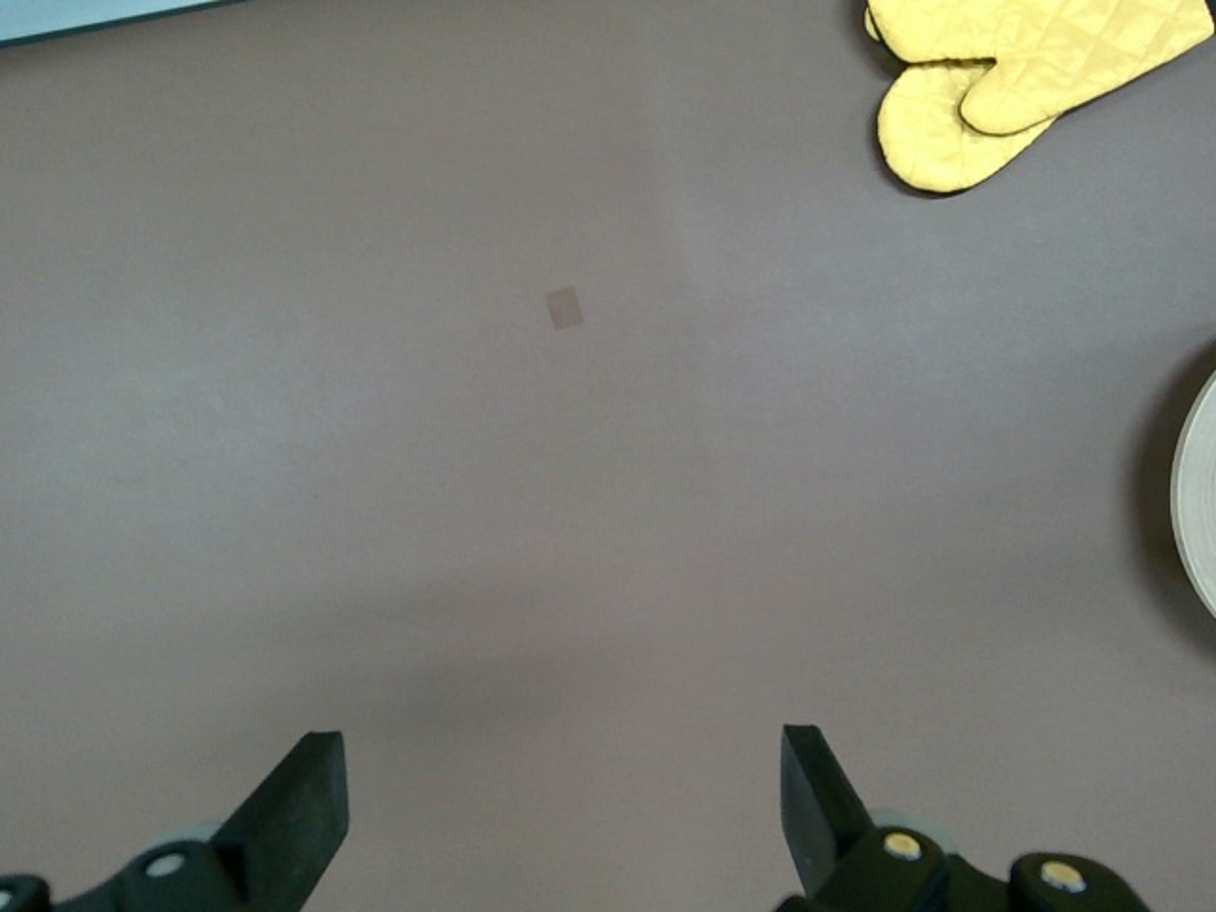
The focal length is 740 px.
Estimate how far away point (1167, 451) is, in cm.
56.0
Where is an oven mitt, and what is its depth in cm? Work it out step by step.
Location: (935, 152)
Edge pixels: (901, 75), (996, 170)
Apparent size = √((996 - 901)² + (170 - 75)²) = 134 px
Physical size ≈ 10.0 cm
Distance = focal length × physical size / apparent size = 740 × 10.0 / 134 = 55.2 cm
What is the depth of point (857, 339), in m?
0.57
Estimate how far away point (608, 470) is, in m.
0.58
